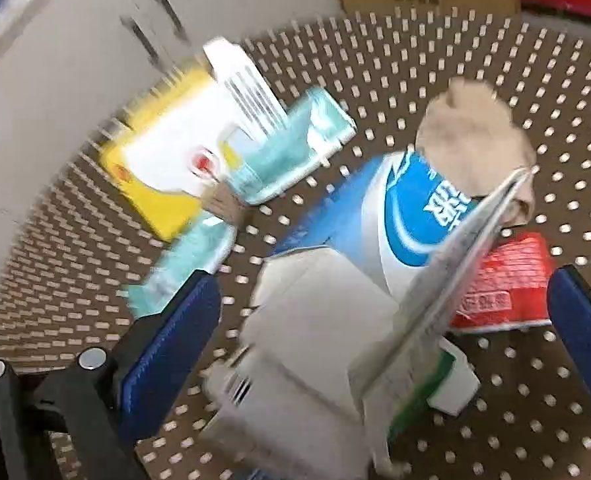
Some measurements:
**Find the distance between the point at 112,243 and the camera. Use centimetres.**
22.9 cm

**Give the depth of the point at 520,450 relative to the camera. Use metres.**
0.121 m

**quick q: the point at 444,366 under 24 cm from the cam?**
yes

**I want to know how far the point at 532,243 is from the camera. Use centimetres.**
14.1 cm

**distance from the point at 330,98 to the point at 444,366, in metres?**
0.141 m

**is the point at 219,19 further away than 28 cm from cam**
yes

